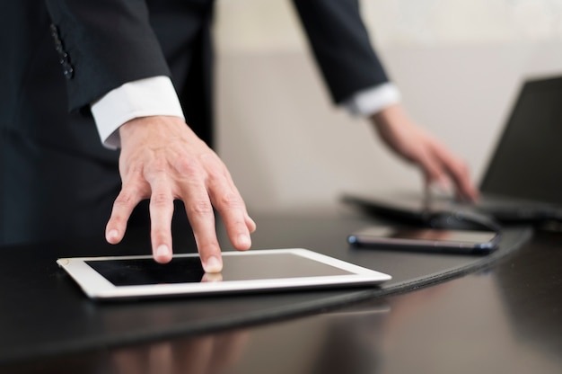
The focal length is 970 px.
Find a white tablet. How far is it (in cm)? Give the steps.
Location: (210, 283)
Edge pixels: (70, 275), (388, 275)
Size in pixels = 388 - 70 = 318 px
Physical size ≈ 23.8 cm
Distance from the camera = focal length × physical size / size in pixels = 970 × 23.8 / 318 = 72.6 cm
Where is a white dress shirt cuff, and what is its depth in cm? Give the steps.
Location: (134, 106)
Edge pixels: (96, 123), (173, 88)
Size in pixels = √((173 - 96)² + (123 - 88)²) = 85 px
Physical size ≈ 7.7 cm
Distance from the camera = focal length × physical size / size in pixels = 970 × 7.7 / 85 = 87.9 cm
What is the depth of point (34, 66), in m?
1.094
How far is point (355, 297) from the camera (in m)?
0.701
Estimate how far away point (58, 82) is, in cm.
110.6
